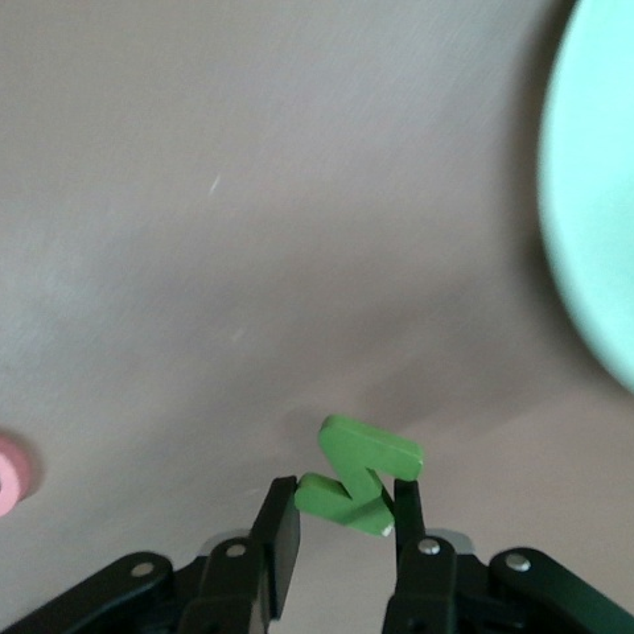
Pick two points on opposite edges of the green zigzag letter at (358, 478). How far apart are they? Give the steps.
Physical size ≈ 3.0 cm
Endpoints: (341, 523), (378, 430)
Size in the image = √((378 − 341)² + (523 − 430)²) = 100 px
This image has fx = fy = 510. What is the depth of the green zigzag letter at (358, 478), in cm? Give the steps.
Distance = focal length × physical size / size in the image = 510 × 3.0 / 100 = 15.3 cm
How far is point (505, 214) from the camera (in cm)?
17.5
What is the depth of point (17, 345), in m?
0.18
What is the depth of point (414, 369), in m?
0.19
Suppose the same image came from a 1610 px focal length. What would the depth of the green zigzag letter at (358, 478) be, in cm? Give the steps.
Distance = focal length × physical size / size in the image = 1610 × 3.0 / 100 = 48.3 cm
